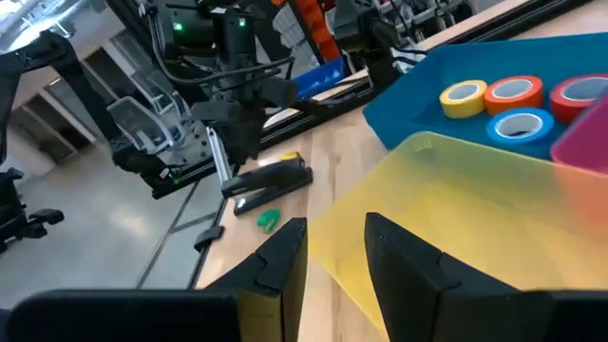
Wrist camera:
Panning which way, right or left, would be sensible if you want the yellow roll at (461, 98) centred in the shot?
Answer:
right
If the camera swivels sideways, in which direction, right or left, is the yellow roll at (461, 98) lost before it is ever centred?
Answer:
left
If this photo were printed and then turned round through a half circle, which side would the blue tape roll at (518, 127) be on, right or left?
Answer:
left
